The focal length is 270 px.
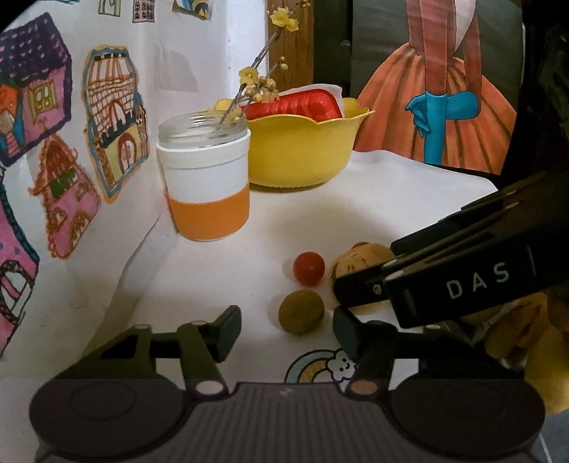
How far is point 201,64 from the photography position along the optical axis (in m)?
0.266

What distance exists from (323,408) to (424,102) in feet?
2.510

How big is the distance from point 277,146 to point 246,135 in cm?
5.3

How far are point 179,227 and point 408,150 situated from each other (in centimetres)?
67.5

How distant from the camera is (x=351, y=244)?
240 mm

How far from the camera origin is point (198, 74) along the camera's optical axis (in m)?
0.265

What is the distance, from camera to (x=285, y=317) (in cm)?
15.9

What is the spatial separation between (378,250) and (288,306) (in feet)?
0.218

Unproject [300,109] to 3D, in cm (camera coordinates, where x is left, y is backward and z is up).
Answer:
(-1.6, -26.7, 15.5)

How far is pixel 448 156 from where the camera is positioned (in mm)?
659

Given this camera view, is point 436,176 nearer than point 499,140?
Yes

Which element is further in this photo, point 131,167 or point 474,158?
point 474,158

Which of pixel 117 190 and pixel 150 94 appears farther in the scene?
pixel 150 94

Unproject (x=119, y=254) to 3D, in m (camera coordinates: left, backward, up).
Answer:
(0.114, -0.154, -0.005)

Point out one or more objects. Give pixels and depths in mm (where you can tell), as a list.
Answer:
- melon (359, 261)
- olive-brown fruit (301, 311): 158 mm

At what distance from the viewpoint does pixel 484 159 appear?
650mm

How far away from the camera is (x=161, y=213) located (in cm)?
22.4

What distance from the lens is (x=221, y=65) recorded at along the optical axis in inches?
13.30
